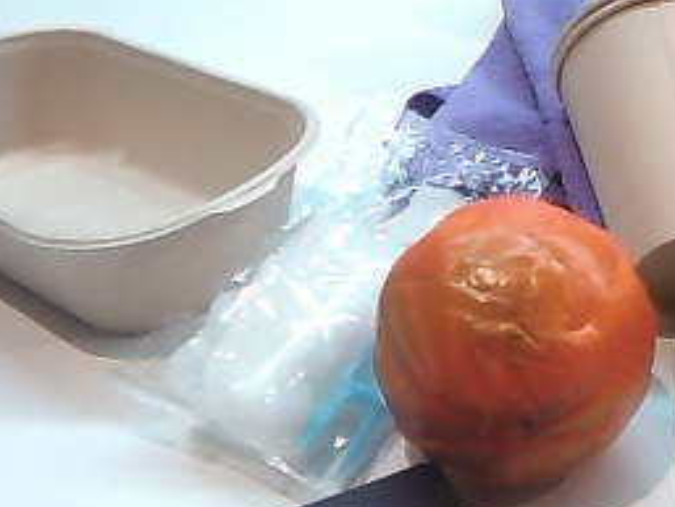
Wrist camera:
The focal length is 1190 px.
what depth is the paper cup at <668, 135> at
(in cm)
It's about 37.0 cm away.

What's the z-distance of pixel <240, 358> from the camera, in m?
It's roughly 0.353 m from the lens.

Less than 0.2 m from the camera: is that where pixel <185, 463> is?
no

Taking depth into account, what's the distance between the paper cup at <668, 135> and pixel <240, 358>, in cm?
Around 14.9 cm.

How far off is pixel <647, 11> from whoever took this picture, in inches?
Approximately 15.3 in.

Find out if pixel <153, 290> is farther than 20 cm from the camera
yes

